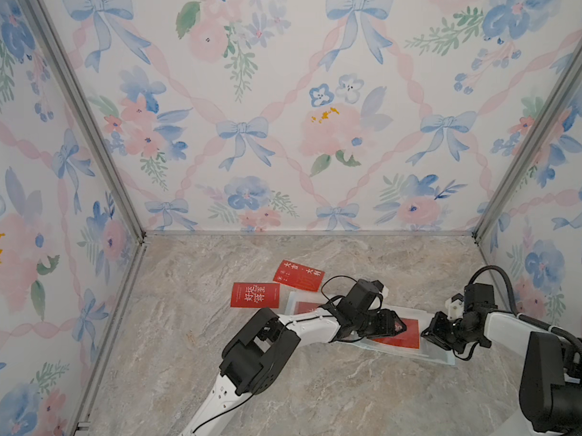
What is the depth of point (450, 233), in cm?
125.6
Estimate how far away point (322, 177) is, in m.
1.095
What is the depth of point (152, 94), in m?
0.902
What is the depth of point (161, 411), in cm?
86.1
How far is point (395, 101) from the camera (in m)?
0.924
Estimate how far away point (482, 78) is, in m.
0.873
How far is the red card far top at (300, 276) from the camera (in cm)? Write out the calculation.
Real span ≈ 14.8 cm
Endpoints: (277, 270), (323, 282)
Apparent span = √((323 − 277)² + (282 − 270)²) = 48 px
Focal length ≈ 360 px
Distance from the camera = focal length × real span / apparent span = 360 × 14.8 / 48 = 111.0 cm
